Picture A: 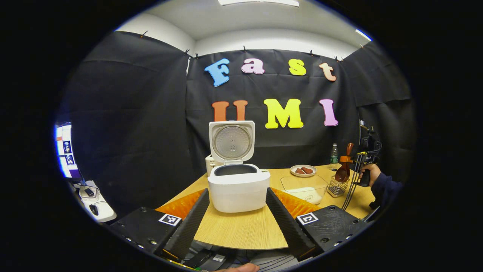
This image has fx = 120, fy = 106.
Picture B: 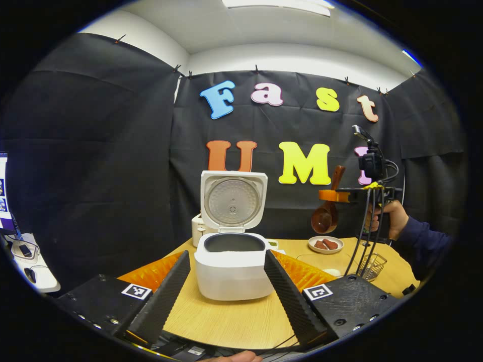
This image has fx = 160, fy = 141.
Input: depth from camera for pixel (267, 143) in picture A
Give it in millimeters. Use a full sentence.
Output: From where the picture was taken, pixel (267, 143) in picture A is about 968 mm away.
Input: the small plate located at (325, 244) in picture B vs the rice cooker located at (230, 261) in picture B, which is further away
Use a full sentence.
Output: Given the small plate located at (325, 244) in picture B and the rice cooker located at (230, 261) in picture B, the farther one from the lens is the small plate.
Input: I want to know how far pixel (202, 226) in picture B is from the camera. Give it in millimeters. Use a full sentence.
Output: The z-distance from the camera to pixel (202, 226) in picture B is 643 mm.
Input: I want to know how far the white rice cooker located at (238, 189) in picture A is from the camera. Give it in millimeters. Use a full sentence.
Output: The white rice cooker located at (238, 189) in picture A lies at roughly 355 mm from the camera.
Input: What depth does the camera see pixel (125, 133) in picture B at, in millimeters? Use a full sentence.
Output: The photo places pixel (125, 133) in picture B at a depth of 638 mm.
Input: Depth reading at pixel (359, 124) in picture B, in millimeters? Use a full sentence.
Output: The camera sees pixel (359, 124) in picture B at a depth of 811 mm.
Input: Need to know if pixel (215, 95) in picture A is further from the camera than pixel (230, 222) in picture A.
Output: Yes.
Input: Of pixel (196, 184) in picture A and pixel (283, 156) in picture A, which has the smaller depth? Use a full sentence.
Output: Comparing how far pixel (196, 184) in picture A and pixel (283, 156) in picture A are from the camera, the nearer is pixel (196, 184) in picture A.
